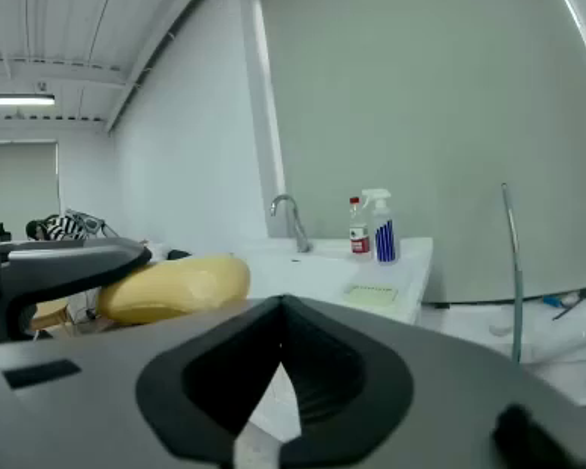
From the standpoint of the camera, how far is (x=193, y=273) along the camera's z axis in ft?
0.36

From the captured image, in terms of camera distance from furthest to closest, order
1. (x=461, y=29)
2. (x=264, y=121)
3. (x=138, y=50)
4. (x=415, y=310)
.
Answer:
1. (x=138, y=50)
2. (x=264, y=121)
3. (x=461, y=29)
4. (x=415, y=310)

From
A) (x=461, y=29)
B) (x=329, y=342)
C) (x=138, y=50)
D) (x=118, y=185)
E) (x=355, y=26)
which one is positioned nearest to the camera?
(x=329, y=342)

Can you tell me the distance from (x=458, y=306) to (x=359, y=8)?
1471mm

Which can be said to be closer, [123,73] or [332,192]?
[332,192]

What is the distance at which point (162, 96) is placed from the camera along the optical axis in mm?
1852

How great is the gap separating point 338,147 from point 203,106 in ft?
3.52

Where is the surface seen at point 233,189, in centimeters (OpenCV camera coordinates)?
(-35.9, -26.5, 133.6)

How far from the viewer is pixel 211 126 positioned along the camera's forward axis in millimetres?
1377

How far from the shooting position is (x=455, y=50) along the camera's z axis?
2.019 feet

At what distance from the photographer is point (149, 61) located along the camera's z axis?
1961 mm

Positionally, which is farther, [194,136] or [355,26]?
[194,136]

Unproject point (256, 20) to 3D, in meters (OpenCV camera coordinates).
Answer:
(-0.238, -1.436, 1.109)

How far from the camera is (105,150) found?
336.8 centimetres

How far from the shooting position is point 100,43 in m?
1.51

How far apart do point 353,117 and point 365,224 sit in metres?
0.54

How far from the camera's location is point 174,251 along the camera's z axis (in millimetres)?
2025

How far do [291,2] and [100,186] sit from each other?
435.8 centimetres

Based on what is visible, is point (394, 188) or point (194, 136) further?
point (194, 136)

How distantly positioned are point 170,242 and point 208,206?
0.88 m

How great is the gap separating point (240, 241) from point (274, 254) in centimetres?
42.6

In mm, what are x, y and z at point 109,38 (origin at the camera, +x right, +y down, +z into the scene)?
(-2082, -2083, 1495)

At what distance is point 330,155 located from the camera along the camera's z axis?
3.527 ft
